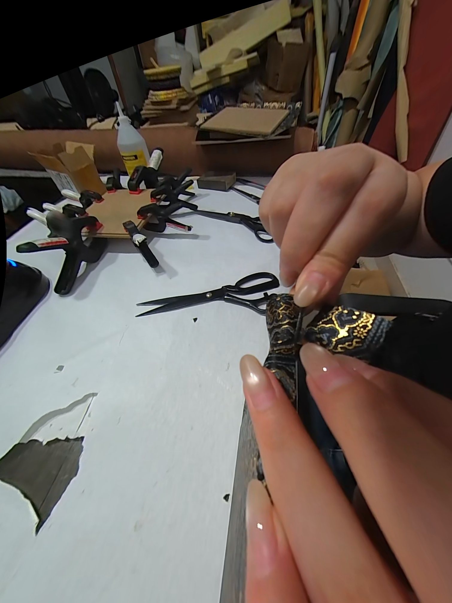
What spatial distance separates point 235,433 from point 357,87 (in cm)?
187.2

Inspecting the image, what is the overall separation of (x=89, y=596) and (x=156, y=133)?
95.0 cm

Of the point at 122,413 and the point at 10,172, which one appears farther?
the point at 10,172

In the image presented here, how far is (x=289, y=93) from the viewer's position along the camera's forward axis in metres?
1.616

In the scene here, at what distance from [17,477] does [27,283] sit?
0.319 metres

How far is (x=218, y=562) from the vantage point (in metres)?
0.179

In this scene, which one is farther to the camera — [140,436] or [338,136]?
[338,136]

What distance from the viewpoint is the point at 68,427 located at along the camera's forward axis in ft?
0.834

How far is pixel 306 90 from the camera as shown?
1.640 meters

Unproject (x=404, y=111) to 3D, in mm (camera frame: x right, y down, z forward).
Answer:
(785, -835, 929)

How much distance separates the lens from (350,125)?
141.3 cm

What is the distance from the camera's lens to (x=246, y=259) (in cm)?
43.1

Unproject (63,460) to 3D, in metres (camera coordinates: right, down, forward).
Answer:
(-0.181, 0.177, 0.235)

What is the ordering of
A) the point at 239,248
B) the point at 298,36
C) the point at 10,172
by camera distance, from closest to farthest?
the point at 239,248 < the point at 10,172 < the point at 298,36

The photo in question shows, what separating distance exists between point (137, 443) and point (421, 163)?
5.203 ft

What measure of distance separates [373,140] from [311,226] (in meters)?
1.546

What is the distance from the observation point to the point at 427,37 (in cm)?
79.7

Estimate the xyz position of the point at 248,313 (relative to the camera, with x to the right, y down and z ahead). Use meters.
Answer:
(0.037, 0.019, 0.344)

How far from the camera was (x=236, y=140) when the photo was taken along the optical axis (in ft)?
1.800

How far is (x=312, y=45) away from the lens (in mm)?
1570

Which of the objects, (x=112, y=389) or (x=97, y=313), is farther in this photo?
(x=97, y=313)

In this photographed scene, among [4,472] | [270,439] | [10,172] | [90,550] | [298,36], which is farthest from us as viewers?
[298,36]

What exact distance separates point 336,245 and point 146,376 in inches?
10.91
